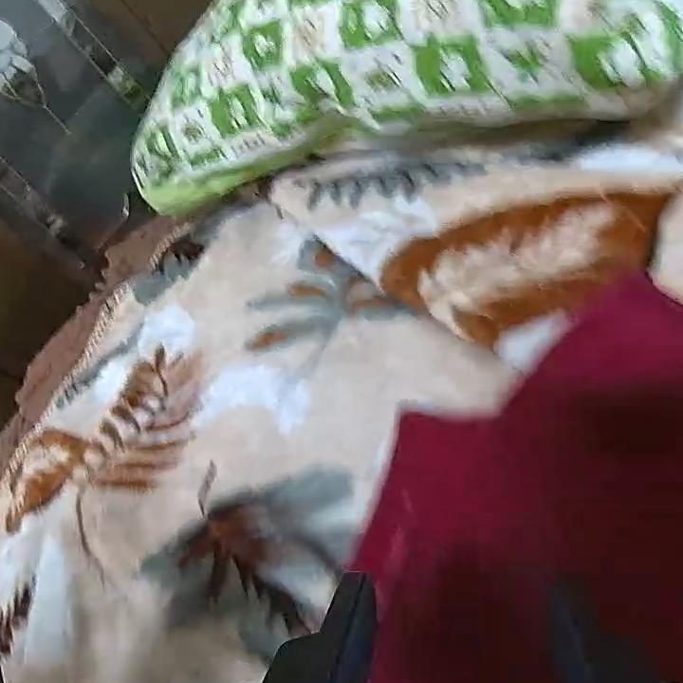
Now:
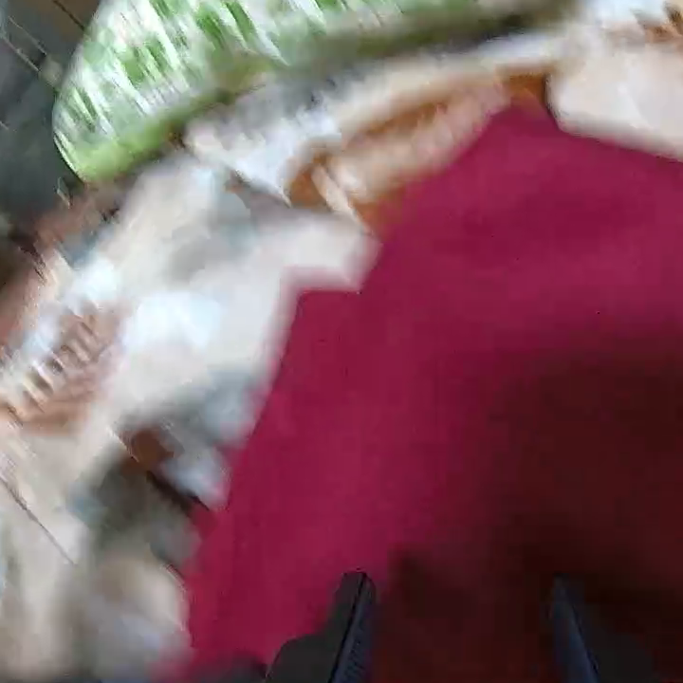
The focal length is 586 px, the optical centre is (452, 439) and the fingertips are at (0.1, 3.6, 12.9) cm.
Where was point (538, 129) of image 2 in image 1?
[652, 299]
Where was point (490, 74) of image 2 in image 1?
[596, 190]
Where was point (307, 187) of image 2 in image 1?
[406, 284]
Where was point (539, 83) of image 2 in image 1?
[645, 210]
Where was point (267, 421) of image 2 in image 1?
[373, 544]
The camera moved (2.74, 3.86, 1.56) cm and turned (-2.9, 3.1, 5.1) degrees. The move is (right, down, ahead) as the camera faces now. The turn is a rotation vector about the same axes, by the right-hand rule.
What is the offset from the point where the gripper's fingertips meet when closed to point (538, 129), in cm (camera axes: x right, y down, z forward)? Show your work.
Match in image 1: (652, 299)
Lens distortion: too large to triangulate
Depth by eye: about 17.3 cm
Right of the camera: about 2.8 cm
Down from the camera: about -10.3 cm
Offset = (right, down, depth) - fingertips = (2.8, -10.3, 17.3) - (0.1, 3.6, 12.9) = (2.7, -13.9, 4.4) cm
Between the fingers? no
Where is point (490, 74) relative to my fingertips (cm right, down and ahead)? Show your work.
Match in image 1: (596, 190)
Lens distortion: too large to triangulate
Depth by eye: about 25.4 cm
Right of the camera: about 1.9 cm
Down from the camera: about -18.4 cm
Offset = (right, down, depth) - fingertips = (1.9, -18.4, 25.4) - (0.1, 3.6, 12.9) = (1.8, -22.0, 12.5) cm
Between the fingers? no
